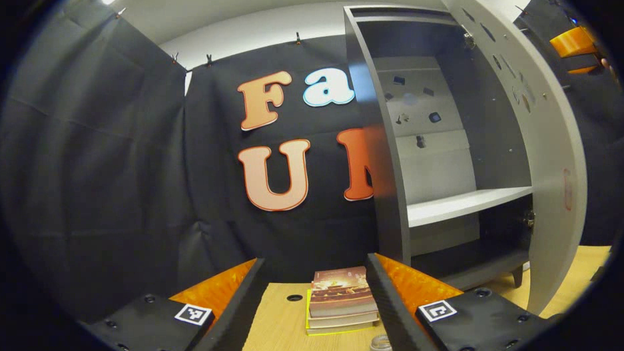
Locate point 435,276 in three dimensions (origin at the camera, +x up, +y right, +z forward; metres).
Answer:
(-0.299, 0.309, 0.419)

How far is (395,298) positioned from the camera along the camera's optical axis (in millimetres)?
87

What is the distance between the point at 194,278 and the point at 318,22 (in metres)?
2.410

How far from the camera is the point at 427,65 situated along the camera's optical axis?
2.121 feet

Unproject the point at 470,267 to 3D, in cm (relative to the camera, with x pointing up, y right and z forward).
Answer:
(-28.2, 40.5, 38.6)

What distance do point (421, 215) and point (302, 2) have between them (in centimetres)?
262.3

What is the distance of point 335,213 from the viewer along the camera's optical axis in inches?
31.26

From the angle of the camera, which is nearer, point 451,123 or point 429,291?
point 429,291

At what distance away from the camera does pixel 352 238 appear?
78.1 centimetres

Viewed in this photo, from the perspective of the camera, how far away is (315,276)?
62.1 cm

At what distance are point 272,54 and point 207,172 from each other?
76.1 cm

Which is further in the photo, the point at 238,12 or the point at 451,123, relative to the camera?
the point at 238,12

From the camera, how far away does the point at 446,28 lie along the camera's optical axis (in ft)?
1.373

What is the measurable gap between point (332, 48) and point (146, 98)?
3.076 ft

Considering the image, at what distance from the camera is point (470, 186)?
58.4 centimetres

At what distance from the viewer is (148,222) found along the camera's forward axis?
583 millimetres

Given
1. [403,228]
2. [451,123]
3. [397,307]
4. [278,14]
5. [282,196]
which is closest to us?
[397,307]

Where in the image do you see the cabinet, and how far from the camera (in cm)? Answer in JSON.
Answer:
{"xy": [421, 139], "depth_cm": 62.7}
